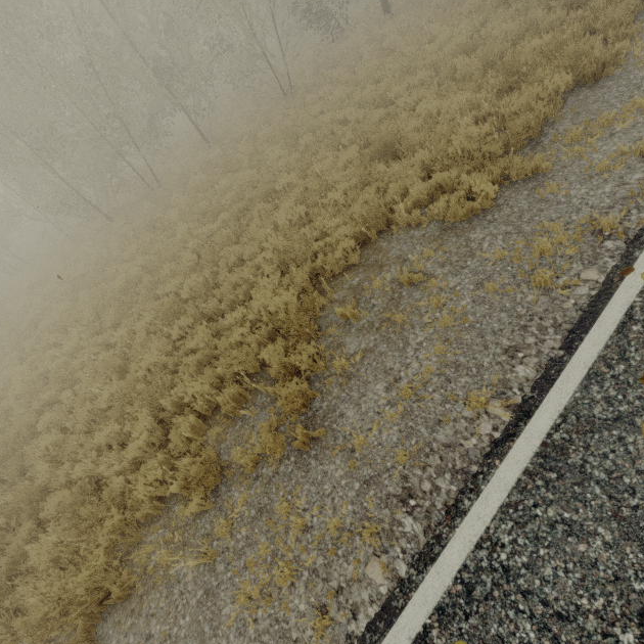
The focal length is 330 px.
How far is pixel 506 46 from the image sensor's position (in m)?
7.87

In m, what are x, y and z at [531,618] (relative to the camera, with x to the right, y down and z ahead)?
(1.50, 2.14, 2.37)

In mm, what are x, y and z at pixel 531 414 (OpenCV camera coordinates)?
(2027, 895, 3188)

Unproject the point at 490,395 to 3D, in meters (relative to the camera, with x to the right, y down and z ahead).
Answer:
(1.83, 0.79, 3.58)

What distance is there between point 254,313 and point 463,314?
4.00 metres

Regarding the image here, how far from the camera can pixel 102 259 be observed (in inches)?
533

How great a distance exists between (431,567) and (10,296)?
24613 millimetres

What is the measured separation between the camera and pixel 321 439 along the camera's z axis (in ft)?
13.9

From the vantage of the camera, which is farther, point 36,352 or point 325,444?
point 36,352

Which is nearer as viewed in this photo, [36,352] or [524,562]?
[524,562]

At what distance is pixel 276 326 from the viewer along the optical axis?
6.06 metres

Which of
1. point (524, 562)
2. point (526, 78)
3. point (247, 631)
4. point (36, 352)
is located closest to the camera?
point (524, 562)

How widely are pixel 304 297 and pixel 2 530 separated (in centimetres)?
736

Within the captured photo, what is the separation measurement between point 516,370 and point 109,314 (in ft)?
34.4

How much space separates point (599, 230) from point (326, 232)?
15.4 feet

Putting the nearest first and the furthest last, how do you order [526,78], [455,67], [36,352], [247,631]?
[247,631], [526,78], [455,67], [36,352]

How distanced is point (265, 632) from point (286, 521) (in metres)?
0.95

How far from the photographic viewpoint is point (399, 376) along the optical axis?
4255mm

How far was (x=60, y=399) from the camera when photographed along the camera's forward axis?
816cm

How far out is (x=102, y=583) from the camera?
164 inches

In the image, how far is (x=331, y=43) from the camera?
1778 cm

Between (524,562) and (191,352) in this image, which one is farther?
(191,352)

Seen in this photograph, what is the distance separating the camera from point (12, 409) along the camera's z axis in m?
9.43
